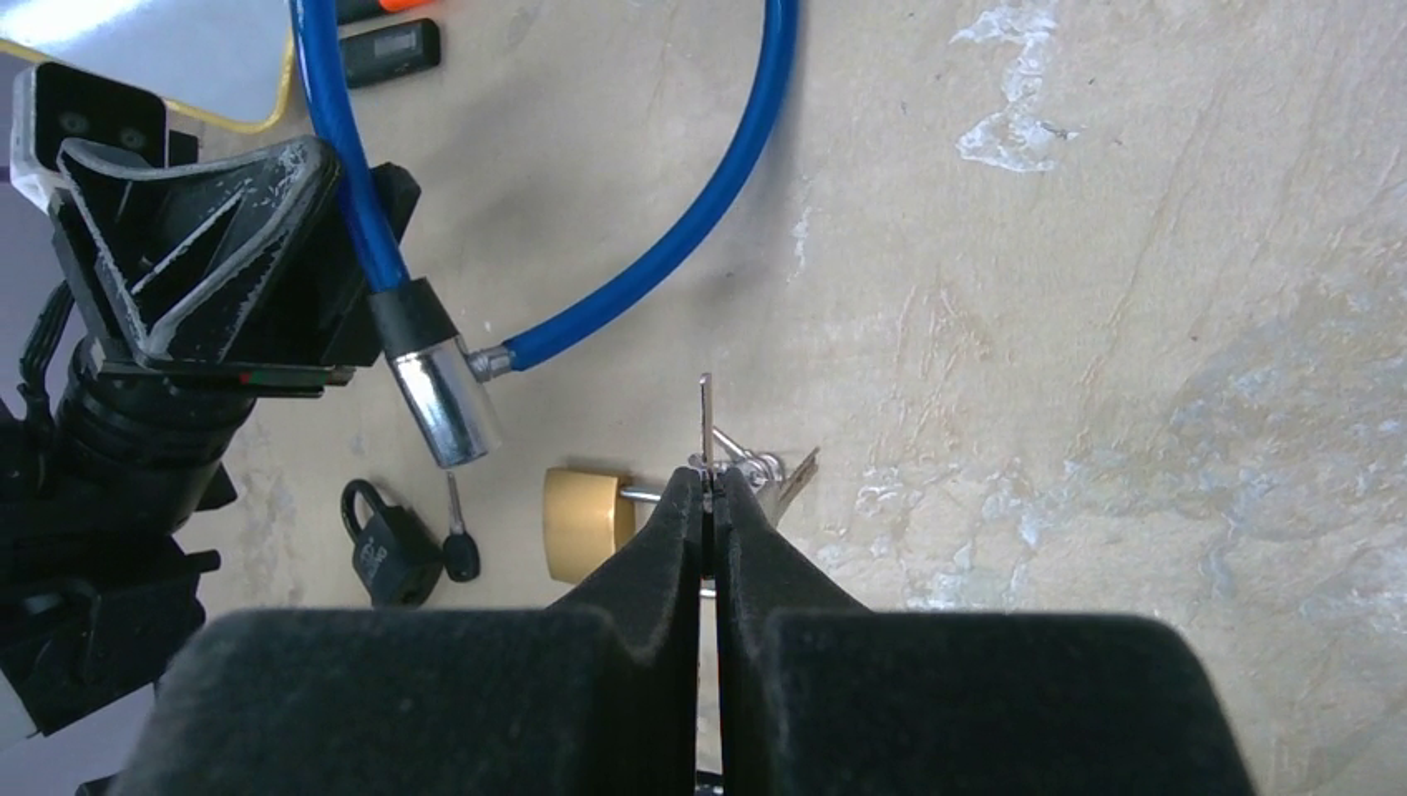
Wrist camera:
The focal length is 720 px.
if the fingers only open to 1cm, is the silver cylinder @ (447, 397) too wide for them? yes
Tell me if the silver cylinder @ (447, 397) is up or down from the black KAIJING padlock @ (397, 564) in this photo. up
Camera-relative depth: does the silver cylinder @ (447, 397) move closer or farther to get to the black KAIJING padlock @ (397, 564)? farther
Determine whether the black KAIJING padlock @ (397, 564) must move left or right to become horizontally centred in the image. right
